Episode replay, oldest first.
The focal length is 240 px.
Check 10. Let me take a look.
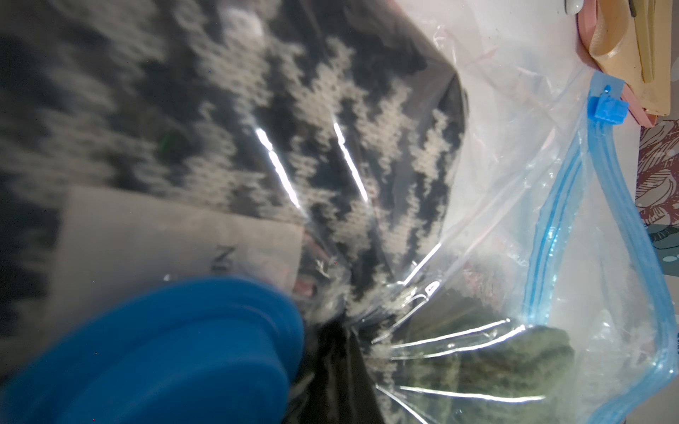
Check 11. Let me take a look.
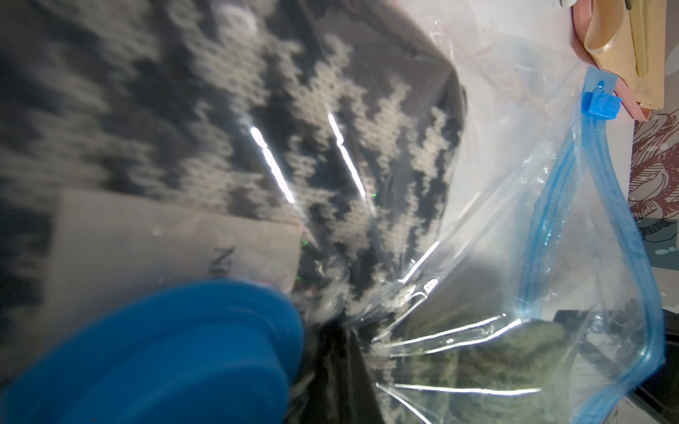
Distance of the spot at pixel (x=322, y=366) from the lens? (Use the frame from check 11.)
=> 78 mm.
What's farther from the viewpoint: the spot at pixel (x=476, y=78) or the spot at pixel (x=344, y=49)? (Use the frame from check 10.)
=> The spot at pixel (x=476, y=78).
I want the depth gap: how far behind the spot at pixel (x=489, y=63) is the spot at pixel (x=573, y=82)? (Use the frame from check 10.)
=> 81 mm.
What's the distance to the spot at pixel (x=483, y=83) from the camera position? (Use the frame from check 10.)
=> 156 mm.
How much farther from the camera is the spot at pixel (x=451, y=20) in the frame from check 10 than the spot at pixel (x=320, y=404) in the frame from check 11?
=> 73 mm.
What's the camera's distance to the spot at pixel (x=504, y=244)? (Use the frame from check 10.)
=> 176 mm.
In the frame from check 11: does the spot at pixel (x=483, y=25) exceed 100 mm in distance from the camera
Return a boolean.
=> True
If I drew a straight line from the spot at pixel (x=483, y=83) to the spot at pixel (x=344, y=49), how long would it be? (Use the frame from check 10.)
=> 141 mm.
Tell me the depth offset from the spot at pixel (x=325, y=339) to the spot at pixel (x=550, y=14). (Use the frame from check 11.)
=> 114 mm.
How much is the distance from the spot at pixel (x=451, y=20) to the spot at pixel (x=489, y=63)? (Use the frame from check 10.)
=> 44 mm.
